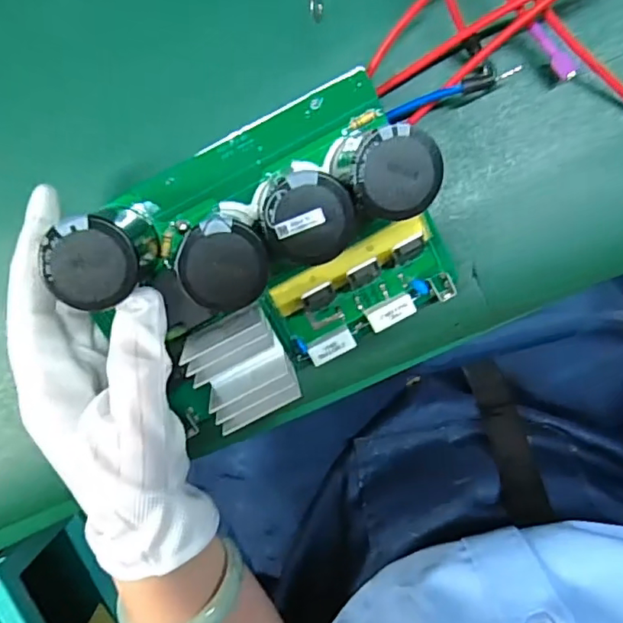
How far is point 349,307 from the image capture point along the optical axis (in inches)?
10.56

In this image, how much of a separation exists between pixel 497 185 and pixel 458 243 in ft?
0.110

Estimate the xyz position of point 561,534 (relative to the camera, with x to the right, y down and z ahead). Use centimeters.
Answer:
(12.6, 11.3, 28.1)

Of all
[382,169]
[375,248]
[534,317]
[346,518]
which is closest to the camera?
[382,169]

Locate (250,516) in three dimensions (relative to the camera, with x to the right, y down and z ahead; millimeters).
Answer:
(-48, 161, 437)

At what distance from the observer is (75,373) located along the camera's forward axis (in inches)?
9.31

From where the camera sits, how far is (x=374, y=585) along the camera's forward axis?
0.321 m

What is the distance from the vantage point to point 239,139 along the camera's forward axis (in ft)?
0.811

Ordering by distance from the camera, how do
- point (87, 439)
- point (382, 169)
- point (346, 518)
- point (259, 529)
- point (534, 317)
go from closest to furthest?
1. point (382, 169)
2. point (87, 439)
3. point (534, 317)
4. point (346, 518)
5. point (259, 529)

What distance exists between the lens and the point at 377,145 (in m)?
0.199

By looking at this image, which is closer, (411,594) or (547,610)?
(547,610)

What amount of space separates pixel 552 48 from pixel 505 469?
24.9 centimetres

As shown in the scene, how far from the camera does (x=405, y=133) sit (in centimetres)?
20.0

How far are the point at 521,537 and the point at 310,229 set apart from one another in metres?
0.198

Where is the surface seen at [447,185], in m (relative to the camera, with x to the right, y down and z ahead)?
(0.067, -0.062, 0.274)

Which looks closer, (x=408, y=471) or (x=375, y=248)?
(x=375, y=248)

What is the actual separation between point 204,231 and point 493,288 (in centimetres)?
15.2

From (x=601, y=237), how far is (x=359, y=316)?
0.410 ft

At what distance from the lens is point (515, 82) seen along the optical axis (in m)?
0.267

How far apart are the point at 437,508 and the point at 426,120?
0.237m

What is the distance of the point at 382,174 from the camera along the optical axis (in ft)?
0.664

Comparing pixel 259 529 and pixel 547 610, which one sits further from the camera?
pixel 259 529

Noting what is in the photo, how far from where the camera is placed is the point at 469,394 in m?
0.411
